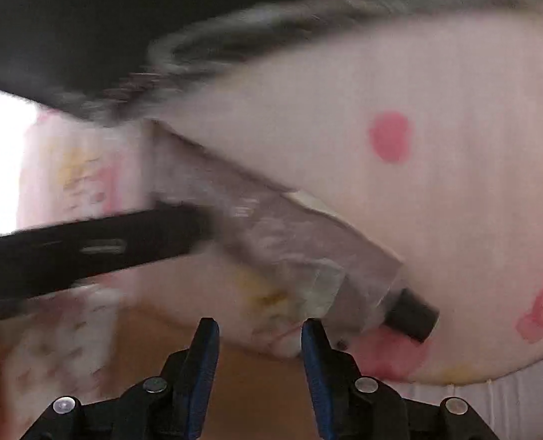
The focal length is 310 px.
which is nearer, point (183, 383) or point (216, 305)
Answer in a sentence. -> In this photo, of point (183, 383) and point (216, 305), the one closer to the camera is point (183, 383).
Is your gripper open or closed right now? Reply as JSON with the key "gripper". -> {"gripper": "open"}
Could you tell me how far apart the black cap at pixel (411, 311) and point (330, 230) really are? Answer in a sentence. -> The vector from the black cap at pixel (411, 311) to point (330, 230) has a length of 4.7cm.
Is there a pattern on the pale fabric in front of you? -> Yes, there is.
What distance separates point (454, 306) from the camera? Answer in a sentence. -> Point (454, 306) lies at roughly 10.3cm from the camera.
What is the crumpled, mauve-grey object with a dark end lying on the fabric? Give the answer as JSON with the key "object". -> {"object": "squeezable tube"}
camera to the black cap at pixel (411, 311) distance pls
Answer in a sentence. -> The camera depth at the black cap at pixel (411, 311) is 11.0cm.
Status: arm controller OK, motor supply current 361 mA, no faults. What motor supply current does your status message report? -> 361 mA
